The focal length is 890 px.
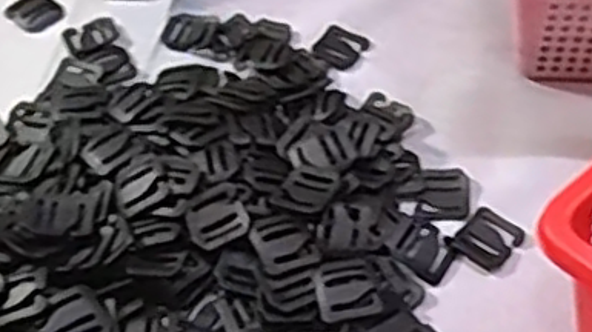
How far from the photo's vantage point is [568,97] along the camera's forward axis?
0.554 m

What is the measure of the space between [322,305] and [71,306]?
120 mm

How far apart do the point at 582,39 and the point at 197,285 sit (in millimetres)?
263

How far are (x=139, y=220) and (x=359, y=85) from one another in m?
0.170

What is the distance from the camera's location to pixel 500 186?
0.499 metres

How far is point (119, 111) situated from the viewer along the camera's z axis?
0.535m

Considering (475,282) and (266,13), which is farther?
(266,13)

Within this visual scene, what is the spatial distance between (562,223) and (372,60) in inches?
9.86

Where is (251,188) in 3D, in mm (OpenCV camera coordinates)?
(-23, 12, 479)

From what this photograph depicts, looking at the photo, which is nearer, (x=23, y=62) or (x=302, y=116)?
(x=302, y=116)

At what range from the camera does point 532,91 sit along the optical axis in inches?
21.79

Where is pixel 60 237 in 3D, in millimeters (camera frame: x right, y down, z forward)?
(-118, 37, 465)

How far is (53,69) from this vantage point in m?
0.583

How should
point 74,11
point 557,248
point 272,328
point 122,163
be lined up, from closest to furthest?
point 557,248 → point 272,328 → point 122,163 → point 74,11

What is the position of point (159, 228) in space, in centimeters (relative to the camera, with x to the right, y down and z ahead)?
(-7.0, 3.2, 46.6)

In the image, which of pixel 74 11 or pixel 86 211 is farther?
pixel 74 11

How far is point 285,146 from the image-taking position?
50.7 cm

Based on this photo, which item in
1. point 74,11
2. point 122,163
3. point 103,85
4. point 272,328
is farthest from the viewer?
point 74,11

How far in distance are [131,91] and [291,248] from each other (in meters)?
0.161

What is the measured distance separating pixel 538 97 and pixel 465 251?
13.7 cm

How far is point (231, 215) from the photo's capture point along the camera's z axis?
1.534 feet

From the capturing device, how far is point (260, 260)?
1.479ft

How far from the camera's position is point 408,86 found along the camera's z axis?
0.561m
